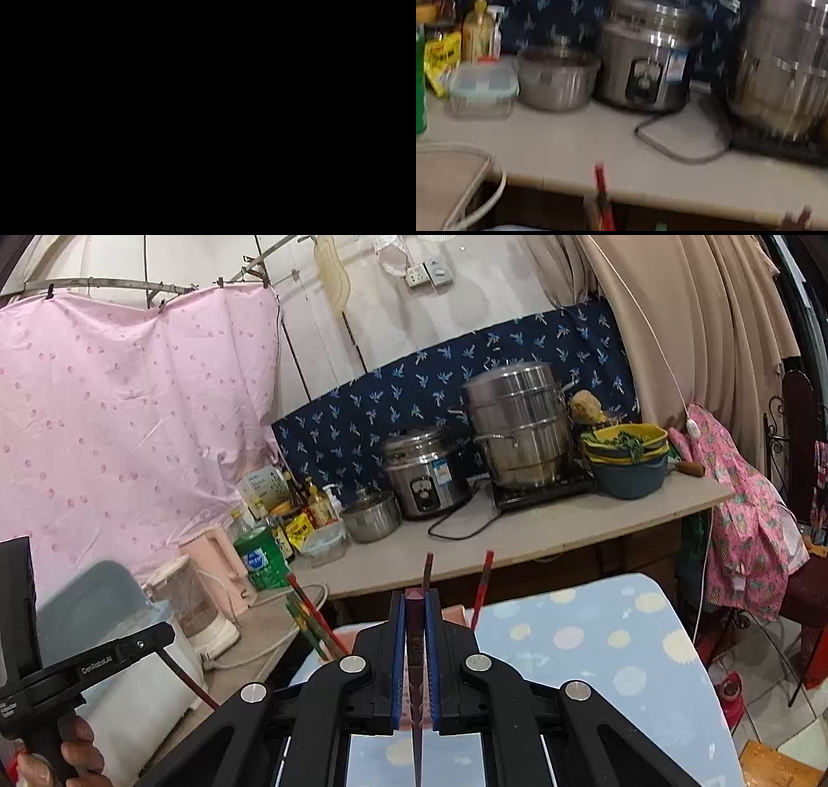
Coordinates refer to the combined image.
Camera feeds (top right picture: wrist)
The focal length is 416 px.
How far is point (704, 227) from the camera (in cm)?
81.0
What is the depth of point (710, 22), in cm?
109.6
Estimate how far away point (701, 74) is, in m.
1.190
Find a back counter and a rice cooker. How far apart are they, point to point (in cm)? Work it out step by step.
Back counter: pixel (702, 164), depth ~ 80.3 cm
Rice cooker: pixel (647, 56), depth ~ 86.8 cm
Offset across the image ~ 25.6 cm
Depth offset = 86.8 - 80.3 = 6.5 cm
Distance = sqrt(offset across the image**2 + depth offset**2) = sqrt(25.6**2 + 6.5**2) = 26.4 cm
